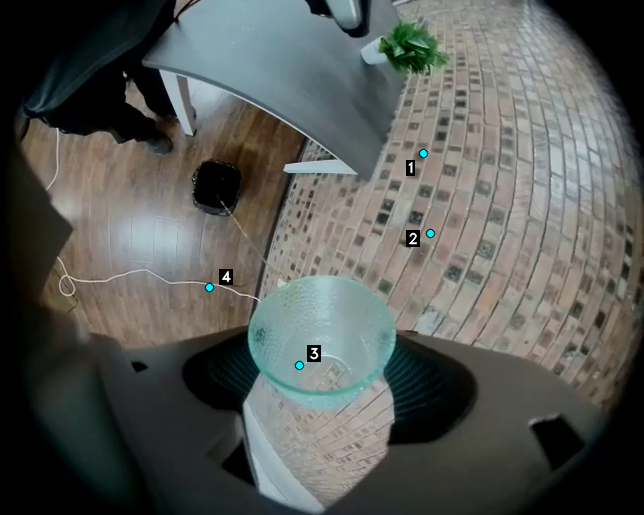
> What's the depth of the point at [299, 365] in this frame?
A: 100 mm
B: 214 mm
A
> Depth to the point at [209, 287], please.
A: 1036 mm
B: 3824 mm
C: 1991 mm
A
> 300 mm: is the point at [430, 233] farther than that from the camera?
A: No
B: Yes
B
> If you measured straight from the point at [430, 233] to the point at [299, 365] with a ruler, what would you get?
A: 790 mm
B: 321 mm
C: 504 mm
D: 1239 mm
C
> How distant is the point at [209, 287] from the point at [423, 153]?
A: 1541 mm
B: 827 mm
A
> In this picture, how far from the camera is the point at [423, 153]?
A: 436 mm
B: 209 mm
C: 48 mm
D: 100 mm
A
